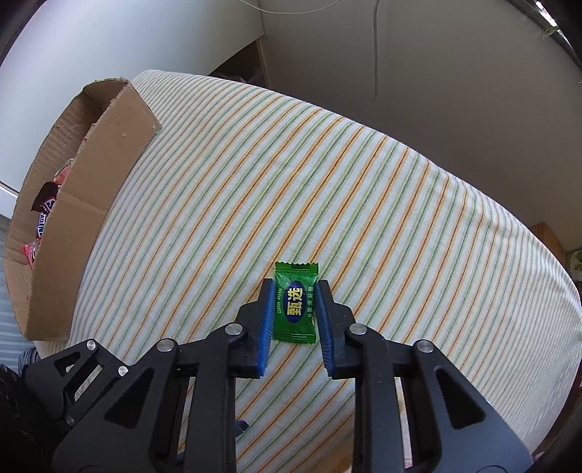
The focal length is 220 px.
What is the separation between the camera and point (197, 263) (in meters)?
0.131

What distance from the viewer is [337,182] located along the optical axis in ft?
0.451

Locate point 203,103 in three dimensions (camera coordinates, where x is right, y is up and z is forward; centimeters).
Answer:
(-8.1, 11.6, 17.0)

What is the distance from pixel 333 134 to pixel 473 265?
0.135 meters

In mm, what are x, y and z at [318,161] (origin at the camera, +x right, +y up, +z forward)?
(18, 45, 142)

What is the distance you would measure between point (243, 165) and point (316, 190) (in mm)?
53

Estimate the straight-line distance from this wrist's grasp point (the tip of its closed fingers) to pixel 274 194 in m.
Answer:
0.061

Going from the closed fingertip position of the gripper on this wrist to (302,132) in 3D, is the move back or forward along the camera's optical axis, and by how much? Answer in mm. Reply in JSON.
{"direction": "forward", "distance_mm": 20}

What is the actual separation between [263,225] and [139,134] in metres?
0.141

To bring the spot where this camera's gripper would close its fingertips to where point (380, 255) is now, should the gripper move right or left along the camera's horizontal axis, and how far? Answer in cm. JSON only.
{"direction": "right", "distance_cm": 5.1}

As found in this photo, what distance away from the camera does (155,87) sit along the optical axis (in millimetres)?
192

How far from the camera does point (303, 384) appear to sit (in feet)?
0.352

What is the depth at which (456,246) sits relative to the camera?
0.119 metres

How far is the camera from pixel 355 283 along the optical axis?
0.396 ft

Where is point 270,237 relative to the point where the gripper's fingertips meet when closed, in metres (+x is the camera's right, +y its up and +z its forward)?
(-0.014, 0.032, 0.003)

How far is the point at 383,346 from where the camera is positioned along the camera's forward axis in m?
0.065

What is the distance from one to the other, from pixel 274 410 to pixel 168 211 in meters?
0.151

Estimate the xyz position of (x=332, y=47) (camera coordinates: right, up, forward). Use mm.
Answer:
(88, 394, 358)

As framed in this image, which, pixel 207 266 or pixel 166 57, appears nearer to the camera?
pixel 207 266

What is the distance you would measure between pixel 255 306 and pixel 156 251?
0.299ft

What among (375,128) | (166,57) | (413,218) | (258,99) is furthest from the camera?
(375,128)

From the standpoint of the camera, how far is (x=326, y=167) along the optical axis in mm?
141

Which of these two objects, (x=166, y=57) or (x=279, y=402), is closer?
(x=279, y=402)

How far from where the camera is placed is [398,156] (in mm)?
139

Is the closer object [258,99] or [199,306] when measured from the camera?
[199,306]

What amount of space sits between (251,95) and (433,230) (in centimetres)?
17.7

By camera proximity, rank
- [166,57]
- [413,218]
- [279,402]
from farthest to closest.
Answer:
[166,57]
[413,218]
[279,402]
